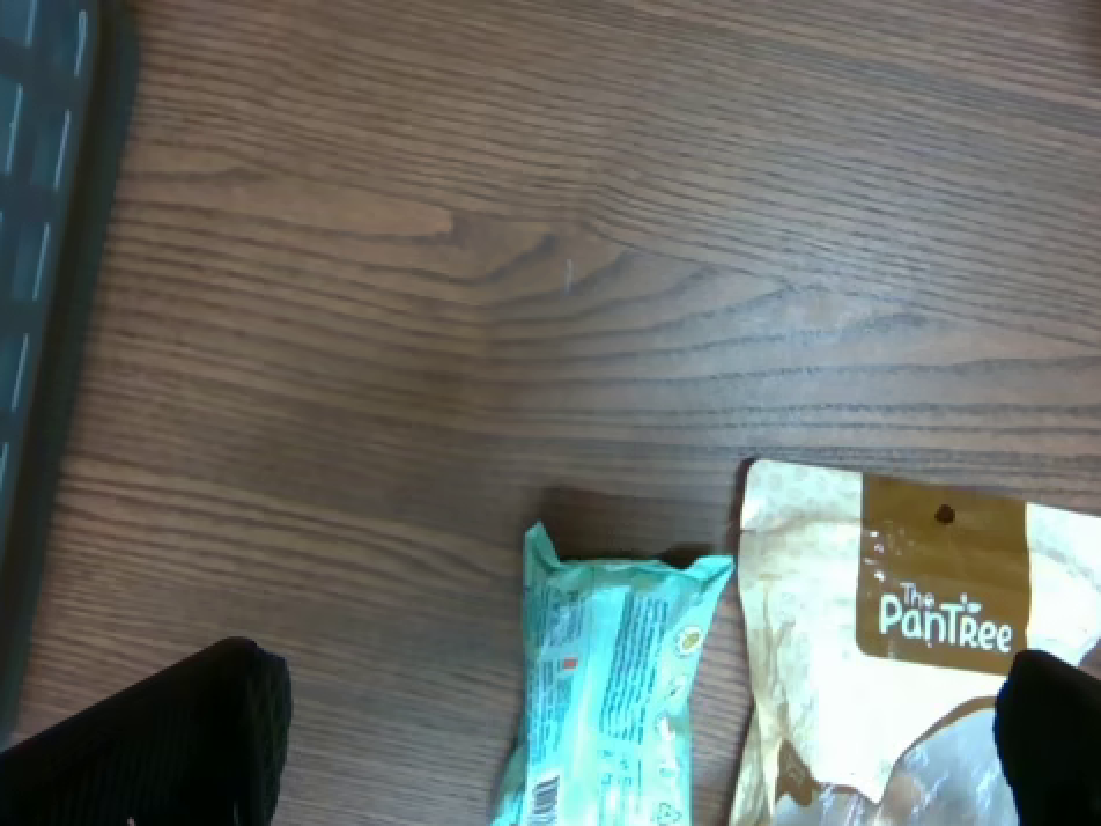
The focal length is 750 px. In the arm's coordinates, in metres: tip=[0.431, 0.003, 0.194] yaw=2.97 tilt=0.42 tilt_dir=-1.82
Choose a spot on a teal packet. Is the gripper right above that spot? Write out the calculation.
Teal packet: pixel (616, 614)
Where the gripper would land: (616, 485)
Error right in the picture ≈ 0.000 m
Error up in the picture ≈ -0.043 m
Picture right, in the arm's axes = (cos(yaw), sin(yaw)) = (cos(2.97), sin(2.97)) = (-0.985, 0.171)
Picture up, in the arm's axes = (-sin(yaw), cos(yaw)) = (-0.171, -0.985)
Move = error right × picture right + error up × picture up = 0.000 × (-0.985, 0.171) + (-0.043) × (-0.171, -0.985) = (0.007, 0.042) m
Goal = tip + move = (0.431, 0.003) + (0.007, 0.042) = (0.438, 0.045) m
Distance to move = √(0.007² + 0.042²) = 0.043 m
Lined up (within 0.02 m)? 0.043 ≥ 0.02, so no
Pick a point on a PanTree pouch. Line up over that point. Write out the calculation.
PanTree pouch: pixel (907, 579)
Where the gripper would land: (616, 485)
Error right in the picture ≈ 0.106 m
Error up in the picture ≈ -0.031 m
Picture right, in the arm's axes = (cos(yaw), sin(yaw)) = (cos(2.97), sin(2.97)) = (-0.985, 0.171)
Picture up, in the arm's axes = (-sin(yaw), cos(yaw)) = (-0.171, -0.985)
Move = error right × picture right + error up × picture up = 0.106 × (-0.985, 0.171) + (-0.031) × (-0.171, -0.985) = (-0.099, 0.049) m
Goal = tip + move = (0.431, 0.003) + (-0.099, 0.049) = (0.332, 0.052) m
Distance to move = √((-0.099)² + 0.049²) = 0.110 m
Lined up to begin with (within 0.02 m)? 0.110 ≥ 0.02, so no
